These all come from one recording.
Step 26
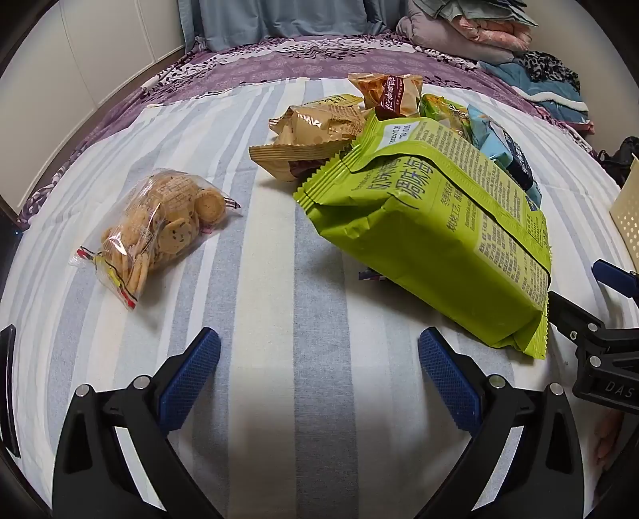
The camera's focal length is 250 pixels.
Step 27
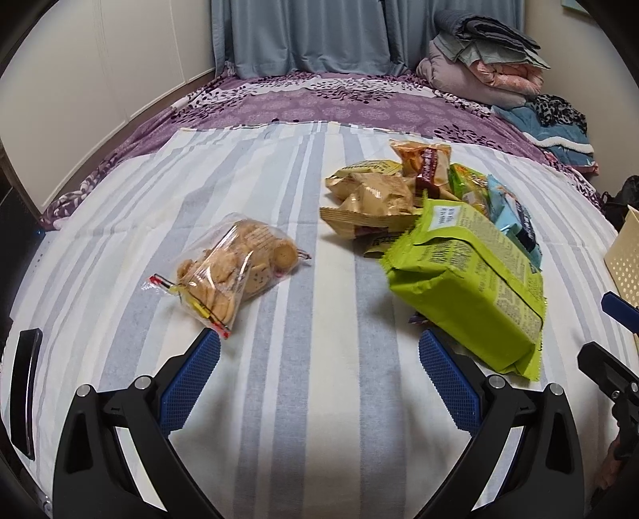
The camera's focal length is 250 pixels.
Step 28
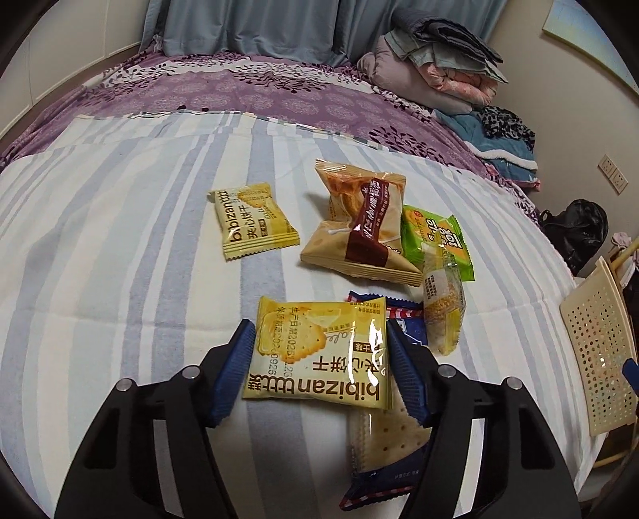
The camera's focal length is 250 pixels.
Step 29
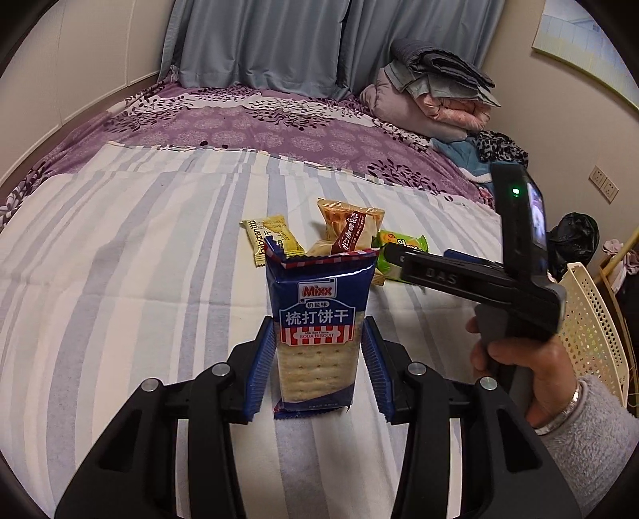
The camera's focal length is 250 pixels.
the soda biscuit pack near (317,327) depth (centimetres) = 11.2
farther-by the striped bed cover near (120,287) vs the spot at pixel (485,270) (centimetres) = 4.6
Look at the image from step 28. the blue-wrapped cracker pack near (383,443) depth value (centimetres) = 9.0
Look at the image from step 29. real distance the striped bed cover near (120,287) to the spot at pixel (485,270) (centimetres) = 29.1
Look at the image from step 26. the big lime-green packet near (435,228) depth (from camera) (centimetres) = 7.4
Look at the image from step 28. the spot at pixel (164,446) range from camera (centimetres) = 7.5
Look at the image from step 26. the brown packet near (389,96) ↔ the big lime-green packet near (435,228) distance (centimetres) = 16.6
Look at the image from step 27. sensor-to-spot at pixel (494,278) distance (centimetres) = 11.5
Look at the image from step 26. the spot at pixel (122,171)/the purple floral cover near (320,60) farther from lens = purple floral cover near (320,60)
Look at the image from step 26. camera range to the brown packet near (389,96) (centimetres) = 17.1
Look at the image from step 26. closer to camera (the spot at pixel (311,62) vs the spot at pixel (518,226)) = spot at pixel (518,226)
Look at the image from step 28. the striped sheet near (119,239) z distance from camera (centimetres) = 13.5
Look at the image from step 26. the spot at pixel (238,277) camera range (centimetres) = 12.9
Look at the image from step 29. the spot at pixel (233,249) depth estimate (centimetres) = 24.3
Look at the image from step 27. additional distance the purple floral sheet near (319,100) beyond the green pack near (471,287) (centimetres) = 59.4
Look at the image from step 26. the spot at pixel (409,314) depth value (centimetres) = 11.3
